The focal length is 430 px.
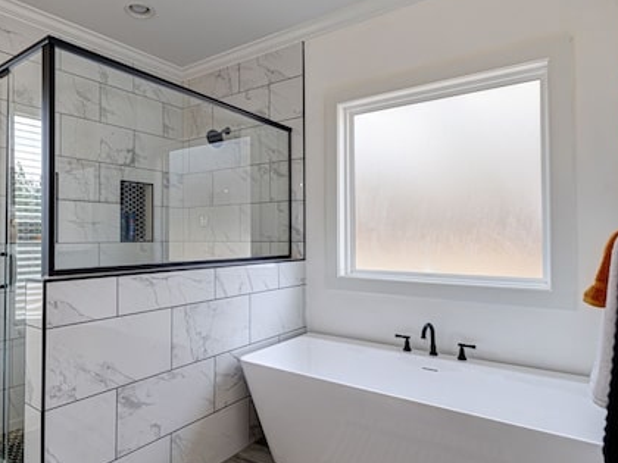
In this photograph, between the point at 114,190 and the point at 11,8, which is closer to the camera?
the point at 114,190

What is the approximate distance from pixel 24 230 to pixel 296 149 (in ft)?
6.08

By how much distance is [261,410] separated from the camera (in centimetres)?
230

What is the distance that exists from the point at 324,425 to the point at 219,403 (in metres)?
0.62

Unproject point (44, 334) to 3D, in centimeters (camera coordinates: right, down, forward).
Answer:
(-100, 39, 153)

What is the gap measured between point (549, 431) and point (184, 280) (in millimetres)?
1609

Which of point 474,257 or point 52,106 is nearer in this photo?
point 52,106

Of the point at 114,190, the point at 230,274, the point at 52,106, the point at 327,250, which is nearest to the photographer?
the point at 52,106

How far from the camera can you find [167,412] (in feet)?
6.67

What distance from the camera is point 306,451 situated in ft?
7.32

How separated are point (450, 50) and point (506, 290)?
1.38m

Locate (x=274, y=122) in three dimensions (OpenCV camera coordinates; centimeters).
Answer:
(-26, -78, 307)

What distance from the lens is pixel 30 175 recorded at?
1782 mm

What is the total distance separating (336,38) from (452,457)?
252cm

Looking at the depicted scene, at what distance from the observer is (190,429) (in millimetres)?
2176

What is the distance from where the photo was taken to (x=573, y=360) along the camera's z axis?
2.30 metres

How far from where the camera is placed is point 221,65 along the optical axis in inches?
138

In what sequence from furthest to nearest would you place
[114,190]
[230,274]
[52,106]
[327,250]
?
1. [327,250]
2. [230,274]
3. [114,190]
4. [52,106]

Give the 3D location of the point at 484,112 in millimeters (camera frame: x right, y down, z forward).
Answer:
(990, -688, 2640)

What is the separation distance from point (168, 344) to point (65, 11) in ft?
7.43

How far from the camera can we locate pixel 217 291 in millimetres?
2332

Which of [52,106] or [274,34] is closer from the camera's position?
[52,106]

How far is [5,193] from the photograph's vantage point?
1993 millimetres
